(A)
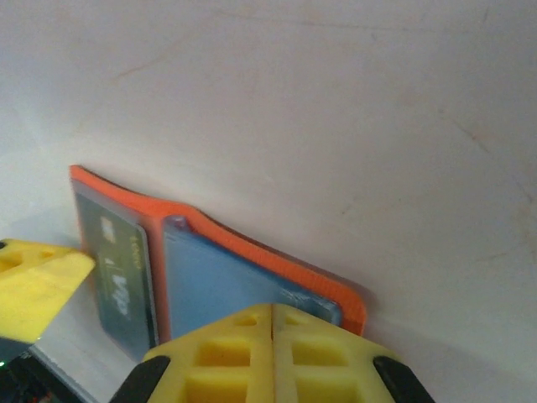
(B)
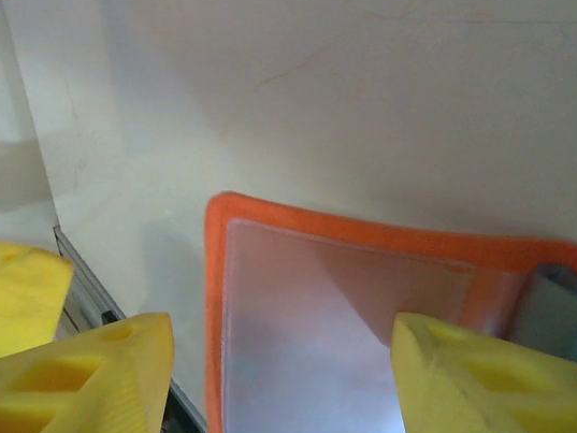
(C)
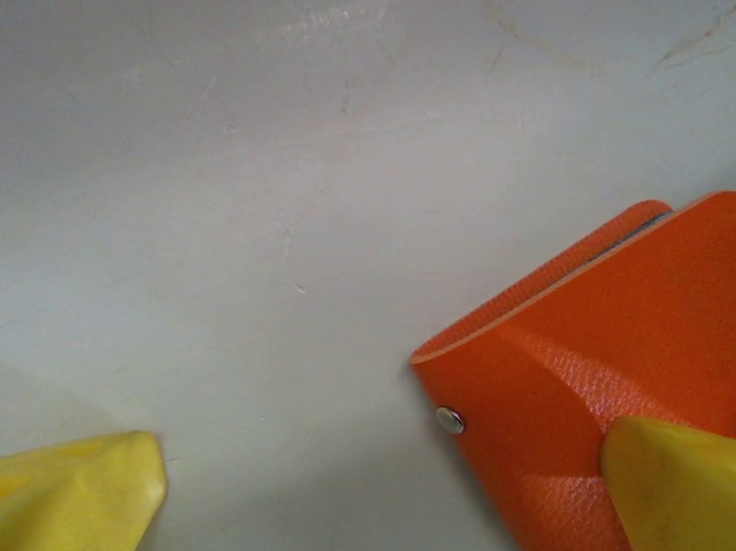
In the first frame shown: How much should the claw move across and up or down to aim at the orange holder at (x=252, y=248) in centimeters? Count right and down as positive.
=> -0.6, -1.1
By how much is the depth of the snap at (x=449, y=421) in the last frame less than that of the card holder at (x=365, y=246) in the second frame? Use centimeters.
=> 2.4
